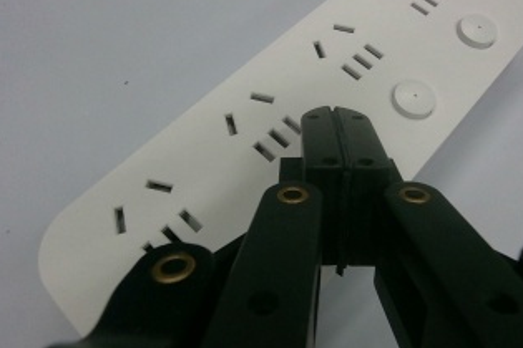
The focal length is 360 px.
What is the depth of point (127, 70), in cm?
15.7
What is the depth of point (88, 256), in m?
0.10
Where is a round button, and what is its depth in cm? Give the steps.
Position in the image: (412, 98)
Opposite edges: (392, 100), (435, 100)
Apparent span = 435 − 392 = 43 px
Physical span ≈ 1.5 cm
Depth = focal length × physical span ÷ apparent span = 360 × 1.5 ÷ 43 = 12.6 cm
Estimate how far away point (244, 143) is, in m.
0.11
